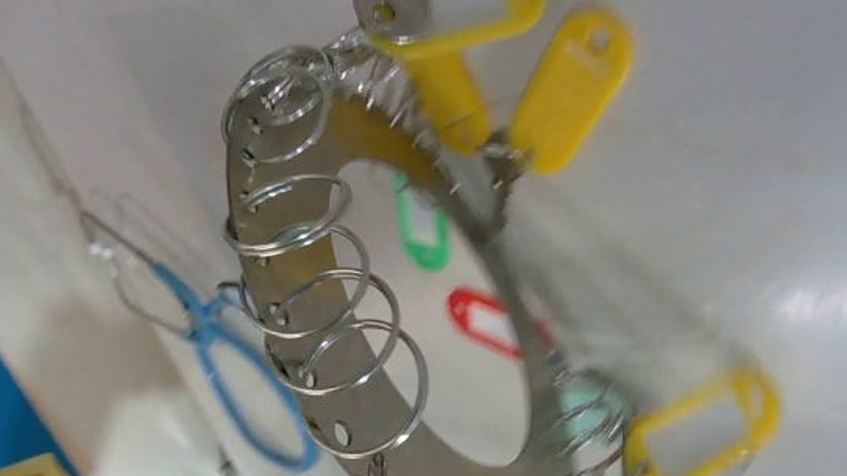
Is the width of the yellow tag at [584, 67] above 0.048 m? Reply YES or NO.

NO

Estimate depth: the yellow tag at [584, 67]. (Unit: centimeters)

16.1 cm

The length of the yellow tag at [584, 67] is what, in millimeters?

47 mm

